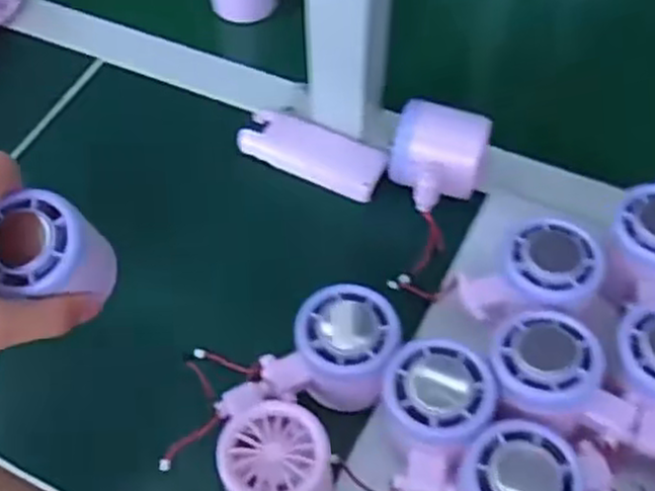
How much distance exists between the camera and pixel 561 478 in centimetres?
35.2

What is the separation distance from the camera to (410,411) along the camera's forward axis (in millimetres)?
374

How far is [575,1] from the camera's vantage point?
0.87 m

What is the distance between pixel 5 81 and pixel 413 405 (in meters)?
0.43

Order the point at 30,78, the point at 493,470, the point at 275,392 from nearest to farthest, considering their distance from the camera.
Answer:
the point at 493,470 < the point at 275,392 < the point at 30,78

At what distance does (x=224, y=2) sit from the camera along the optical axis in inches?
24.92

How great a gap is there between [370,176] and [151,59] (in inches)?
8.53

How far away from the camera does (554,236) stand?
0.43 metres

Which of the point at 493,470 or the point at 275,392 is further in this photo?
the point at 275,392

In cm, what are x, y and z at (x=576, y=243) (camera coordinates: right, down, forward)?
(13.7, -0.1, 42.4)

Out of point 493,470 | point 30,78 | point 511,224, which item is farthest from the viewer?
point 30,78

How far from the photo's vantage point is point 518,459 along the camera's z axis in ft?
1.18

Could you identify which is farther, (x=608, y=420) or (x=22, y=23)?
(x=22, y=23)

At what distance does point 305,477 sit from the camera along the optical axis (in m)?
0.36

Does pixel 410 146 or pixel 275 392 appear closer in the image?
pixel 275 392

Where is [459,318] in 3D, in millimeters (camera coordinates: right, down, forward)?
(74, 42, 432)

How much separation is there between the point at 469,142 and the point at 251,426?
0.741 ft

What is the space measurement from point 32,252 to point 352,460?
0.649 feet

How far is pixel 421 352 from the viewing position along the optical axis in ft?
1.28

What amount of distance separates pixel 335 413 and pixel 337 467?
0.116ft

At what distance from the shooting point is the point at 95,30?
63.0cm

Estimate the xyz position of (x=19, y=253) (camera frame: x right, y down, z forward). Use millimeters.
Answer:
(-146, 4, 354)

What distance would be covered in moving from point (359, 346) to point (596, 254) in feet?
0.46
